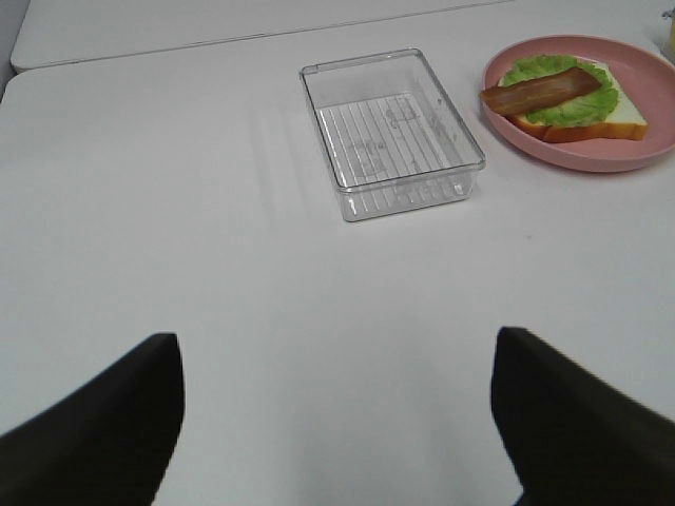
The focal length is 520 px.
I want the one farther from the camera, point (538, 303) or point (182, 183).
Point (182, 183).
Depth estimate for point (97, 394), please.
89 mm.
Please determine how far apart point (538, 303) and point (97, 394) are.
382 mm.
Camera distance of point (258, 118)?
574 mm.
